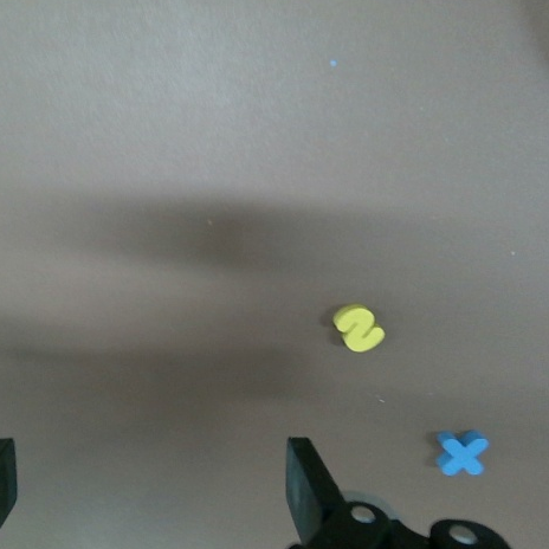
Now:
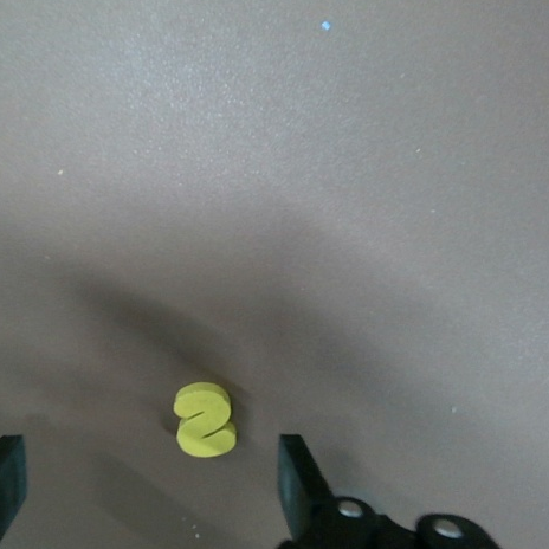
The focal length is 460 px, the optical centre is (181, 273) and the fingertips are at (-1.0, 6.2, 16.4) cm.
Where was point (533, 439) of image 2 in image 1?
out of view
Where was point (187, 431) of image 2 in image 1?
[351, 338]
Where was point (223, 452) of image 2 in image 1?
[378, 342]
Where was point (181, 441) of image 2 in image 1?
[350, 345]
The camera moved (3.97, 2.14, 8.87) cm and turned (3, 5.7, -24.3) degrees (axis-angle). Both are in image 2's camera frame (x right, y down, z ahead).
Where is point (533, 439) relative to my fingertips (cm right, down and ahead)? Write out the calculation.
In image 1: out of view, so can't triangulate
Depth by eye ≈ 15.7 cm
Right of the camera ≈ 12.2 cm
Down from the camera ≈ 5.7 cm
Offset = (right, down, depth) − fingertips = (12.2, 5.7, 15.7) − (-1.0, 6.2, 16.4) = (13.2, -0.5, -0.7) cm
Between the fingers? no
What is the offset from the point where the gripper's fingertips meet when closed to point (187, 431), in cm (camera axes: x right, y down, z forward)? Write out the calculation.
In image 1: (351, 338)
Lens distortion: small
Without the rotation = (351, 338) rotated by (-3, -5.7, 24.3) degrees = (258, 414)
Shift in x = 258 − 187 = 71 px
Pixels from centre = 258 − 181 = 77 px
Depth = (focal length × move right − pixels from centre × move ahead) / shift = (460 × 3.97 − 77 × 8.87) / 71 = (1826.2 − 682.99) / 71 = 1143.21 / 71 = 16.1 cm
Right of the camera = (x − centre x) × depth / focal length = (187 − 181) × 16.1 / 460 = 0.2 cm
Down from the camera = (y − centre y) × depth / focal length = (431 − 273) × 16.1 / 460 = 5.5 cm
Offset = (right, down, depth) − fingertips = (0.2, 5.5, 16.1) − (-1.0, 6.2, 16.4) = (1.2, -0.7, -0.3) cm
Between the fingers? yes
